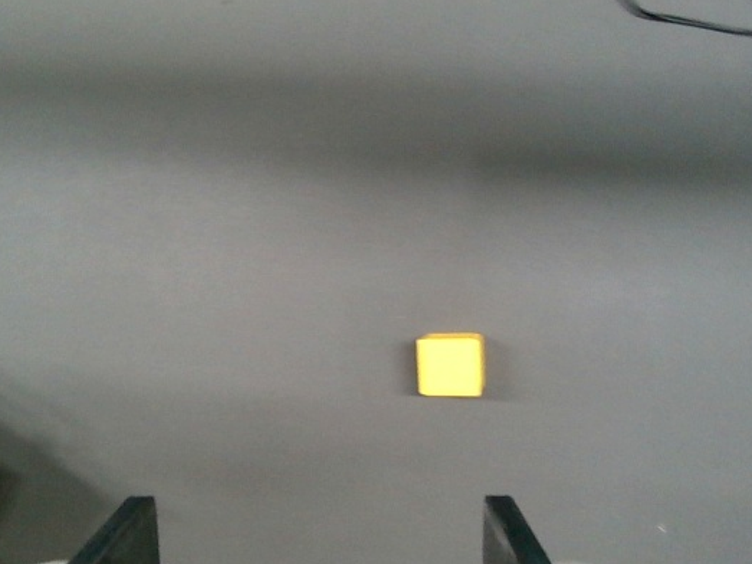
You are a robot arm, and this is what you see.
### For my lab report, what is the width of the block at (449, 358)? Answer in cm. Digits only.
5.6

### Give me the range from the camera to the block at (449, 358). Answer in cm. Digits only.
48.1

